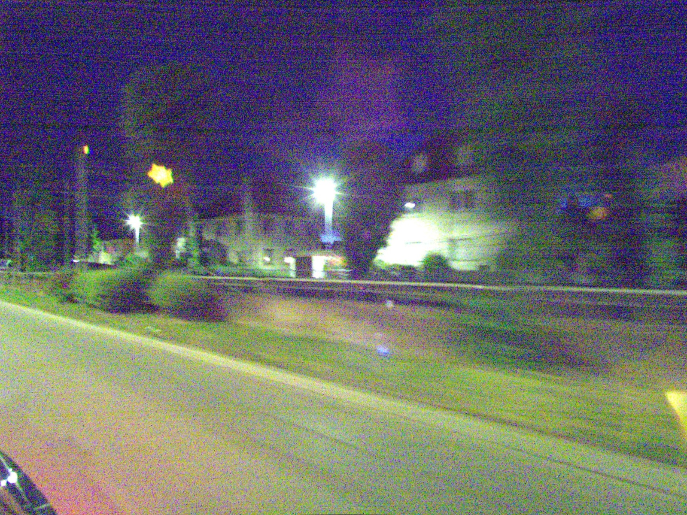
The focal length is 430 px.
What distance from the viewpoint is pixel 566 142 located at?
4994 mm

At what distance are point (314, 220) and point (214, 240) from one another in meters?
10.5

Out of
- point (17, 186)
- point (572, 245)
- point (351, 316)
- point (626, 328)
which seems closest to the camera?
point (626, 328)

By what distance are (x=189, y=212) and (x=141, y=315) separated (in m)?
2.96

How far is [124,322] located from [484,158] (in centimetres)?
862

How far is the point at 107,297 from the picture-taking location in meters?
11.2

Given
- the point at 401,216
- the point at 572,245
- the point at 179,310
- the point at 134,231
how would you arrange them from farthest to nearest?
the point at 134,231, the point at 401,216, the point at 179,310, the point at 572,245

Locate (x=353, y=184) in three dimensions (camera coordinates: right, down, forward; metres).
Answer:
(0.41, -2.92, 17.65)

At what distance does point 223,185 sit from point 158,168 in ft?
35.4

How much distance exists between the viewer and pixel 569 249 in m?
5.29

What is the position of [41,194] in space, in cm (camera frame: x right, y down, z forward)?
(-1505, -307, 2148)

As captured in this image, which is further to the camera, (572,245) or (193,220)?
(193,220)

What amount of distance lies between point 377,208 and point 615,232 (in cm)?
5395

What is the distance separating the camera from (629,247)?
54.6 metres

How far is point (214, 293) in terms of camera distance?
390 inches

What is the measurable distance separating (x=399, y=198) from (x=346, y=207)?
2250 mm

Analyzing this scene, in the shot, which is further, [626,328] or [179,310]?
[179,310]

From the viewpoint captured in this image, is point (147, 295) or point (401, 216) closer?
point (147, 295)

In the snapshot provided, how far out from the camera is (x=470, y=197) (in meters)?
25.7

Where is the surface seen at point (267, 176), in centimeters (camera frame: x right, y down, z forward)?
(-777, -810, 4412)

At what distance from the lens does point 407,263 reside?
28.4m

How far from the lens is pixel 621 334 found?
14.8 ft

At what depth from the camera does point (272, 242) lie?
40433 millimetres
